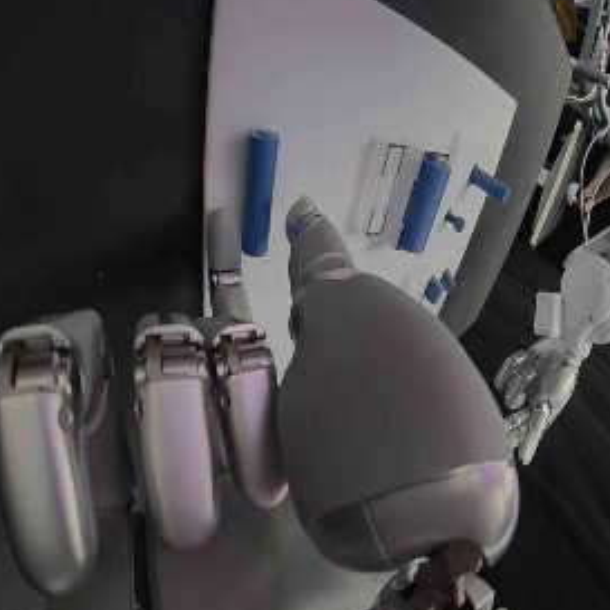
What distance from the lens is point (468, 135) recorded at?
251mm

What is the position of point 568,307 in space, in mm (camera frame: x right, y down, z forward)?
(342, 7, 303)

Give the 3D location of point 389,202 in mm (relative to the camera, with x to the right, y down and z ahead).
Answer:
(62, -59, 207)

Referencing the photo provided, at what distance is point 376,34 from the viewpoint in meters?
0.14

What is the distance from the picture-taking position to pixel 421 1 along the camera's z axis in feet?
0.48

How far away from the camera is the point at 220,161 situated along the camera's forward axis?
12.7cm

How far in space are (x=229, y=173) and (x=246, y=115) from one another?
0.077 feet

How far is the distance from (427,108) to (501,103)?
16.7cm

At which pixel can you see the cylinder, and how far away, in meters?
[258,193], 0.131 meters

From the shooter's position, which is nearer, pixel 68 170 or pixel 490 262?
pixel 68 170

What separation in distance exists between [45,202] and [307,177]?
13.1 centimetres

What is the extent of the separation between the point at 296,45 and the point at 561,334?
1.390ft

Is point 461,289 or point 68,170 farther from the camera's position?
point 461,289

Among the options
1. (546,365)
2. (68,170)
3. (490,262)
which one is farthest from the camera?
(490,262)

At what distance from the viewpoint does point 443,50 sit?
0.18 meters

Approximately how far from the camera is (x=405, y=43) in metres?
0.16

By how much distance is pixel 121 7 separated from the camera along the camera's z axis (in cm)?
7.3

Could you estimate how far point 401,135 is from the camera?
0.20 metres
